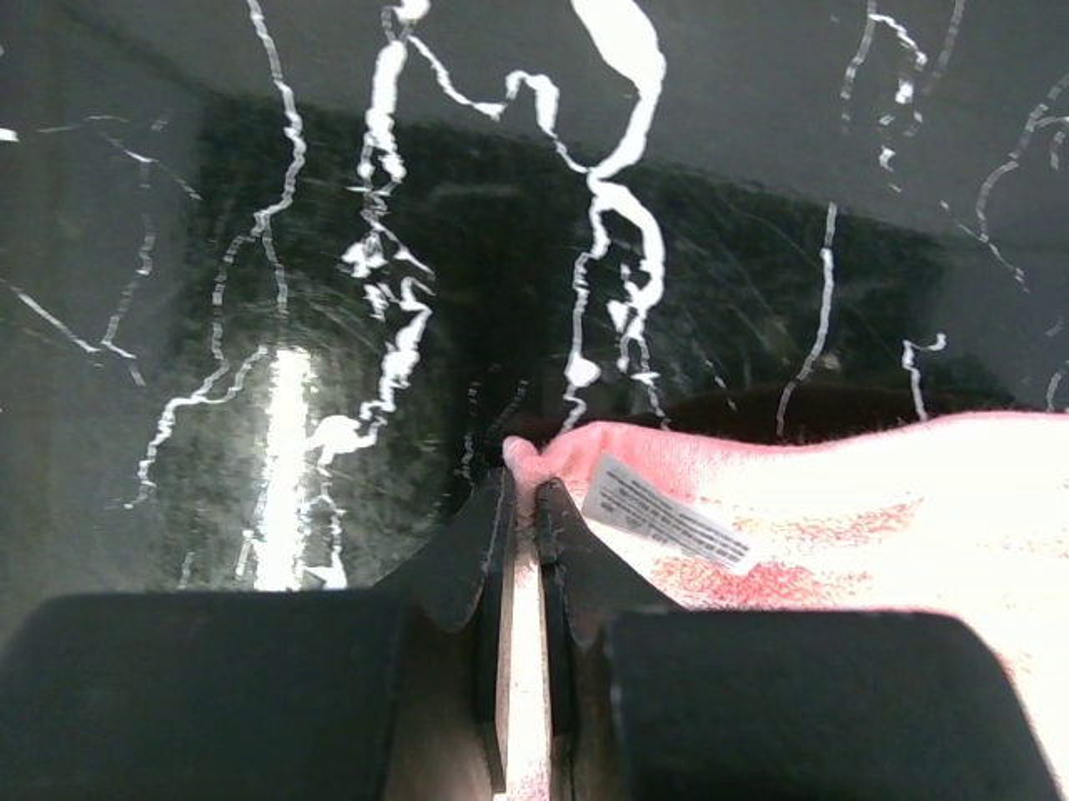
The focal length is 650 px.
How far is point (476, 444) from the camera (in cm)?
15.0
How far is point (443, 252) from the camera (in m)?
0.139
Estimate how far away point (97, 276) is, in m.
0.132
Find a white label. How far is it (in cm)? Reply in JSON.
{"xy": [622, 501], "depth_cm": 15.3}
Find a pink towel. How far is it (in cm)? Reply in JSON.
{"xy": [941, 516], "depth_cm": 15.6}
